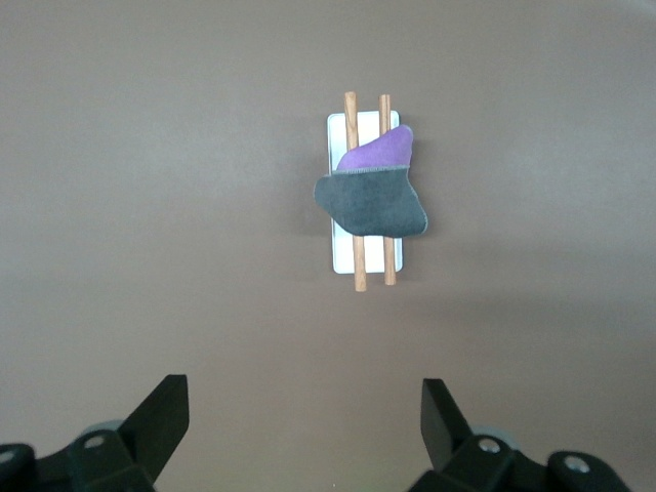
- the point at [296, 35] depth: 58.4 centimetres
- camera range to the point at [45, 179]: 63.2 centimetres
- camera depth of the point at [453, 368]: 63.5 centimetres
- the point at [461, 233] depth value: 60.7 centimetres
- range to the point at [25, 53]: 60.8 centimetres
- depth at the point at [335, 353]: 64.3 centimetres
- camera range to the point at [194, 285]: 64.1 centimetres
